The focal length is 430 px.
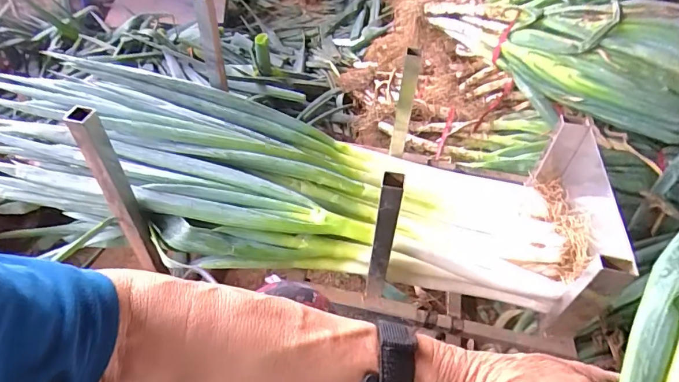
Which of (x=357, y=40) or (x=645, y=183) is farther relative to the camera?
(x=357, y=40)

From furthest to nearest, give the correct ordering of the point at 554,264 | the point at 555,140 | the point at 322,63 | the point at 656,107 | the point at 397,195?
the point at 322,63, the point at 656,107, the point at 555,140, the point at 554,264, the point at 397,195

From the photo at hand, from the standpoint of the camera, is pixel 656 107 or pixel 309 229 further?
pixel 656 107

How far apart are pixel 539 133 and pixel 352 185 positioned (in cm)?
52.5

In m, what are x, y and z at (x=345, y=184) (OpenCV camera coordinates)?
(0.008, -0.010, 0.656)

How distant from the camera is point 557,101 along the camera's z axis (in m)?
0.90

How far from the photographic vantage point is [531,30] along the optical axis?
907mm

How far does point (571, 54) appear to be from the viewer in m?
0.87

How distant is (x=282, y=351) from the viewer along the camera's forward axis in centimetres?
25.5

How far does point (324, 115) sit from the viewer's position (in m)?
1.08

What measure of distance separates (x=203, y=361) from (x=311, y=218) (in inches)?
13.90

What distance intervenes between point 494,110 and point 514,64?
10.4 cm

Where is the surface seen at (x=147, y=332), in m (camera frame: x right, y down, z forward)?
(-0.111, 0.081, 0.245)

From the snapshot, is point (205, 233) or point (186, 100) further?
point (186, 100)

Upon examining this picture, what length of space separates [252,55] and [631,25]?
868 millimetres

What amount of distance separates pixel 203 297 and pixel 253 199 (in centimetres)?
34.3

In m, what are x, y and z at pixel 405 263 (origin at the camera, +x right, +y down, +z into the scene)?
(0.092, 0.101, 0.611)

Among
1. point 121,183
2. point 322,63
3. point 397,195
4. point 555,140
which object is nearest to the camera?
point 397,195

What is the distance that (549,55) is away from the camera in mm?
885

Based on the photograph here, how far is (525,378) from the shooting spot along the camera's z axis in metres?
0.25

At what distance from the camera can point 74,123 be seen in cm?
45.3

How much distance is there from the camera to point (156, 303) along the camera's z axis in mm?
252

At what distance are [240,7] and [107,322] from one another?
4.485ft
